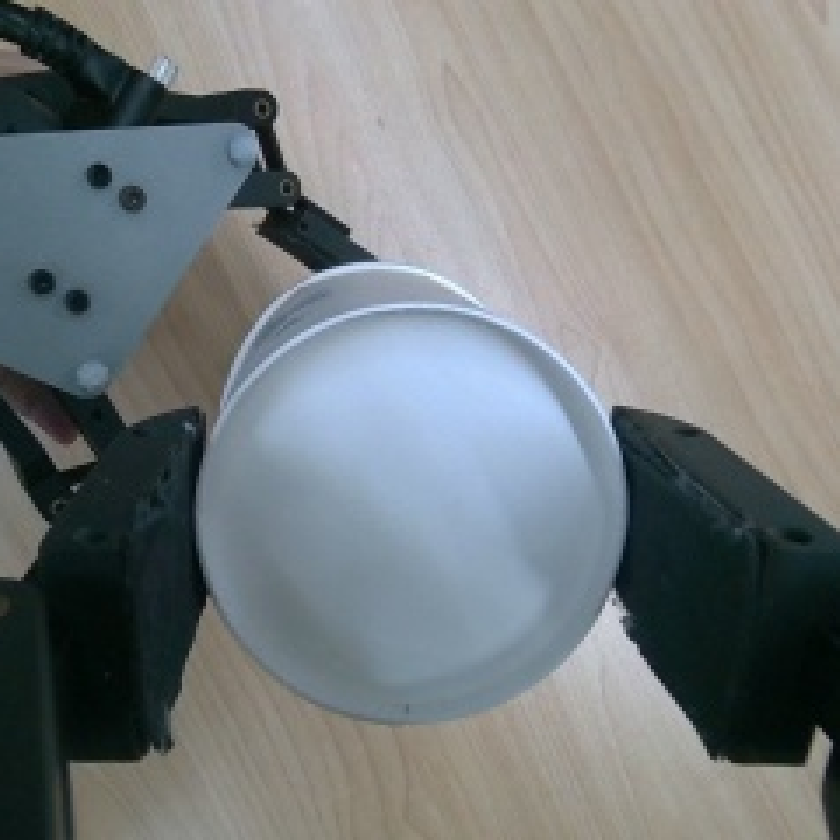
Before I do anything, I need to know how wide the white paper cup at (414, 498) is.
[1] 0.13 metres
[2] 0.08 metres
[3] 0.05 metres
[3]
